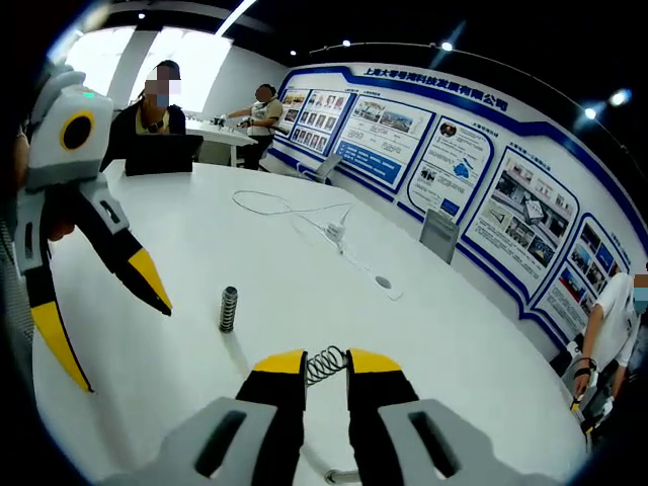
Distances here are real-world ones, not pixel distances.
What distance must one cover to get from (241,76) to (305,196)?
4.405 m

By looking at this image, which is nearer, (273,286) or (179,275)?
(179,275)

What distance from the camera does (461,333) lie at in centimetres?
39.7

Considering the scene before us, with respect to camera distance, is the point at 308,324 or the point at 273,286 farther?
the point at 273,286

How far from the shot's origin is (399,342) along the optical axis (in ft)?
0.982

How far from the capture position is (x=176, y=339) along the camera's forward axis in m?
0.158

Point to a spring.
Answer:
(325, 362)

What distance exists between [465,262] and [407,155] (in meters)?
1.299

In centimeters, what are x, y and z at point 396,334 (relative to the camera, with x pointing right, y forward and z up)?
(11.1, 31.5, -13.7)

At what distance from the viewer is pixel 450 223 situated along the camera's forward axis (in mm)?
1405

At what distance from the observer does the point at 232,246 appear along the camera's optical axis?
0.331 metres

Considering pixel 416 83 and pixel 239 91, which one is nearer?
pixel 416 83

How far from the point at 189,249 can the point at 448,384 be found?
0.452m

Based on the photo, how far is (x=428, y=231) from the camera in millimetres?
1291

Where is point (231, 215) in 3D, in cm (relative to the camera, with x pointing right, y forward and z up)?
(-20.7, 42.1, 7.5)

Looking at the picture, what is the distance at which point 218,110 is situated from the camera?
10.671 feet

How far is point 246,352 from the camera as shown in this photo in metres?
0.189

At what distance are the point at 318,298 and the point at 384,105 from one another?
9.025 ft
